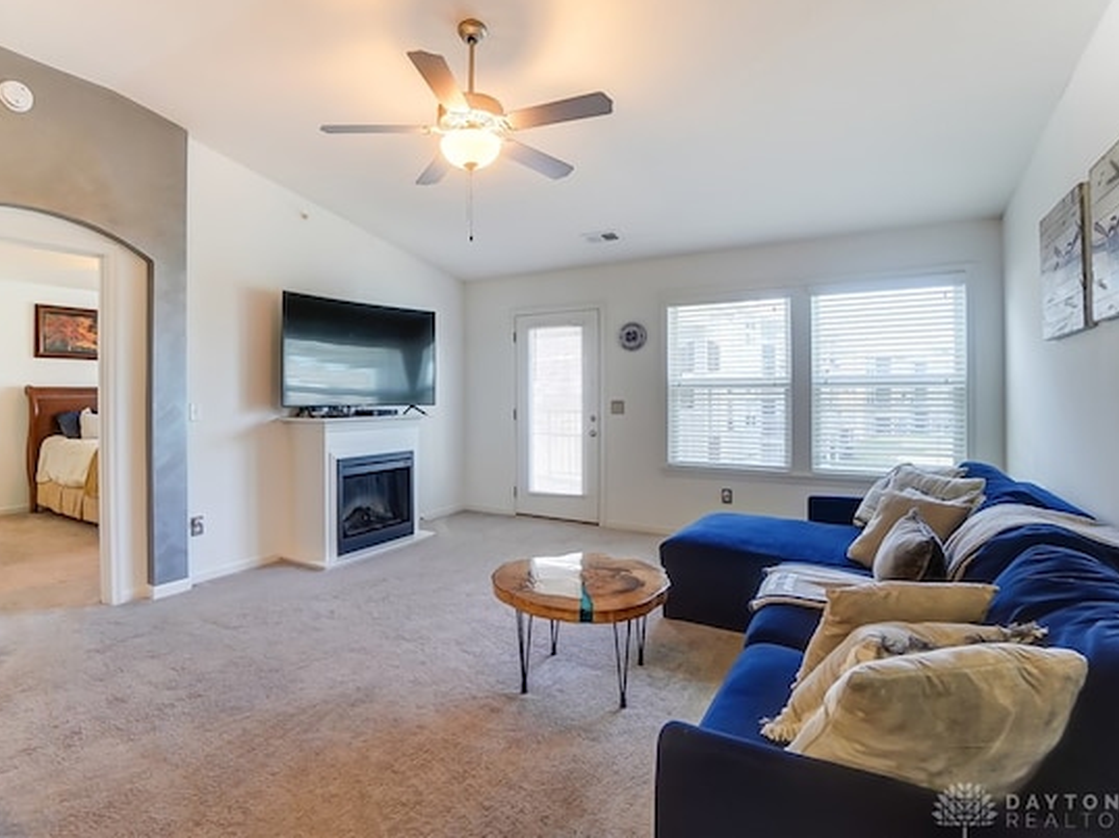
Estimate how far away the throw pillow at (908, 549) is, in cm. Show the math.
Edges: (871, 566), (945, 566)
Real size ≈ 26.1 cm
Size in pixels = 945 - 871 = 74 px
Focal length ≈ 610 px
Distance from the camera = focal length · real size / size in pixels = 610 · 26.1 / 74 = 215.1 cm
